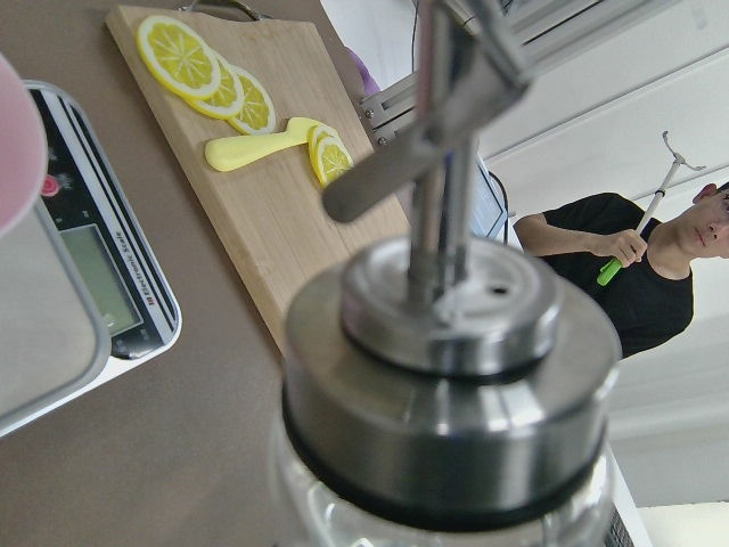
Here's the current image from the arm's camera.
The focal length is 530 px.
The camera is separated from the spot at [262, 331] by 35.7 centimetres.
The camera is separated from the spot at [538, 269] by 18.1 centimetres.
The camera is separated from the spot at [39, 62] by 28.7 centimetres.
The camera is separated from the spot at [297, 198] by 40.8 centimetres.
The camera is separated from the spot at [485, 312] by 15.7 centimetres.
